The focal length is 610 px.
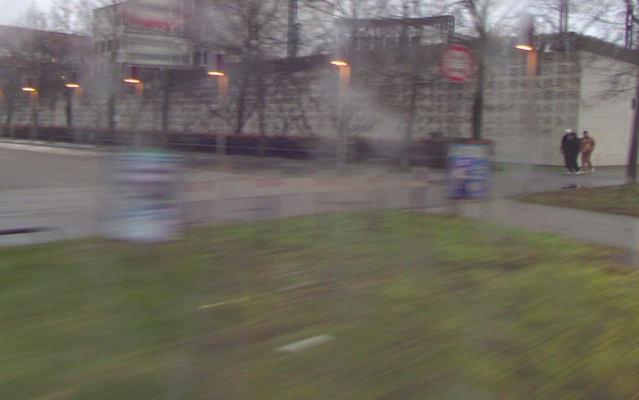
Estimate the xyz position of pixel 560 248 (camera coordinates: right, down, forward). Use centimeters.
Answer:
(294, 55, 812)

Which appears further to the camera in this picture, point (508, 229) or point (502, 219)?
point (502, 219)

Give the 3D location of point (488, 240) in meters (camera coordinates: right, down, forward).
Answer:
(2.18, 0.48, 8.45)

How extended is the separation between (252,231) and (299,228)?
0.89 meters

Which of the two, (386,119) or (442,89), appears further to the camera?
(386,119)

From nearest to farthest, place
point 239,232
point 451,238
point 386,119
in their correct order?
point 239,232
point 451,238
point 386,119

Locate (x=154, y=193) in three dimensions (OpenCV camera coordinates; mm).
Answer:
(-3177, -103, 11489)

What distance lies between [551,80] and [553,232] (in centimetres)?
2432

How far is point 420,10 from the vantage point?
20.4m

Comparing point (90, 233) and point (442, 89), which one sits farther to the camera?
point (442, 89)

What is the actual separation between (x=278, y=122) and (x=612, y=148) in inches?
839

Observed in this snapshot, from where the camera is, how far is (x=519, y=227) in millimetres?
9617

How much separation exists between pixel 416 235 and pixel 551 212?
4586 mm

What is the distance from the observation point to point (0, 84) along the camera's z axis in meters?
37.7

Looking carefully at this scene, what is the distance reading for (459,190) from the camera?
34.2ft

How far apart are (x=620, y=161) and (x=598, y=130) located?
3.33 m

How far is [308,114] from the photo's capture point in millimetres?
42702

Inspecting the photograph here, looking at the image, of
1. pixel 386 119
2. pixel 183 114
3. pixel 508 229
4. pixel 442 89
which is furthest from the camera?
pixel 183 114

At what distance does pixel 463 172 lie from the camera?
10419mm

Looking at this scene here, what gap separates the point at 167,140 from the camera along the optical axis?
31.8 metres

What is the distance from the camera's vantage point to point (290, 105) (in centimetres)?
4380

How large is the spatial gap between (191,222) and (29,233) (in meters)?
2.04

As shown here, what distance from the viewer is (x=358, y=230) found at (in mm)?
8591
